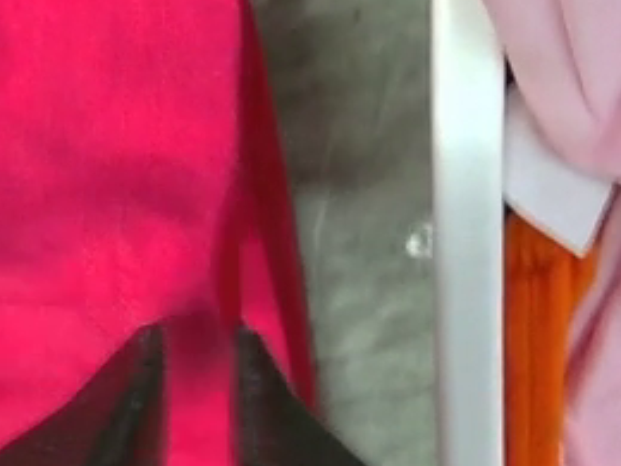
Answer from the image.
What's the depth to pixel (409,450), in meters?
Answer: 0.244 m
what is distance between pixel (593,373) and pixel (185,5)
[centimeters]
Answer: 11.2 cm
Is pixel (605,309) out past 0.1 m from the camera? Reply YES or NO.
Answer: YES
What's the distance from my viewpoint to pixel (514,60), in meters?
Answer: 0.128 m
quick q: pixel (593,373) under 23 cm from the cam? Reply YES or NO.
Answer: YES
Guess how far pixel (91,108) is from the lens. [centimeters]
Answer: 20.8 cm
